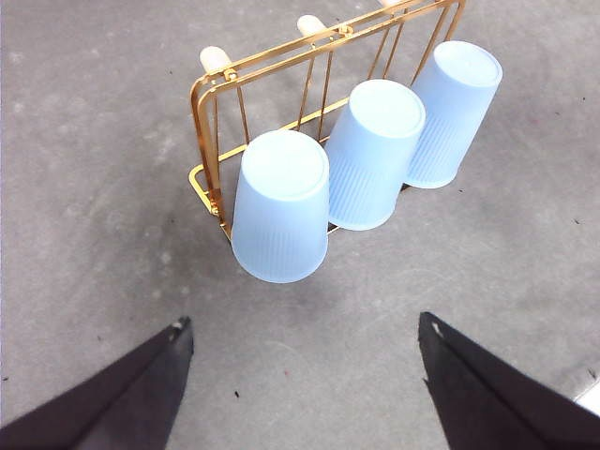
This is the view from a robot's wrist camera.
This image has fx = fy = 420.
Operator: Along its longest axis, how long is the cups at [279, 217], in inches? Tell me briefly.
Robot: close to 4.2 inches
Operator: Would you mind estimating how wide the cups at [279, 217] is, in inches? Tell me briefly.
Robot: My estimate is 2.4 inches.
Operator: what is distance between the cups at [279, 217] and the cupholder at [210, 142]
I need it in inches. Tell me briefly.
Robot: Roughly 3.6 inches.
Operator: Say which is more distant from the camera: the cupholder at [210, 142] or the cups at [279, 217]. Tell me briefly.
Robot: That would be the cupholder.
